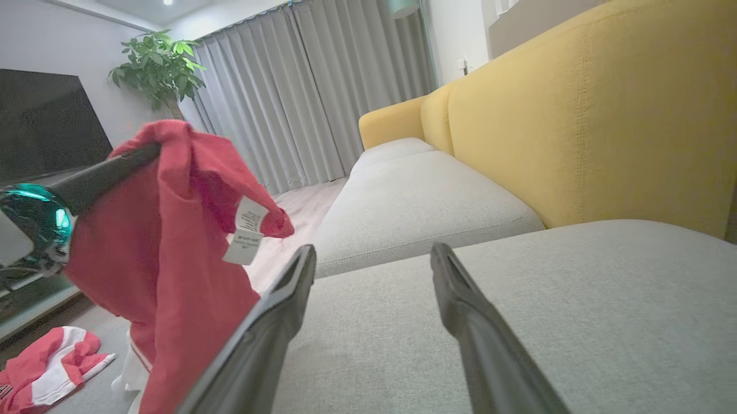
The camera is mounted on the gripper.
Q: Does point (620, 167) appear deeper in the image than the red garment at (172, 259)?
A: yep
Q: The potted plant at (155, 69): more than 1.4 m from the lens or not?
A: yep
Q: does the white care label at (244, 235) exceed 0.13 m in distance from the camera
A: yep
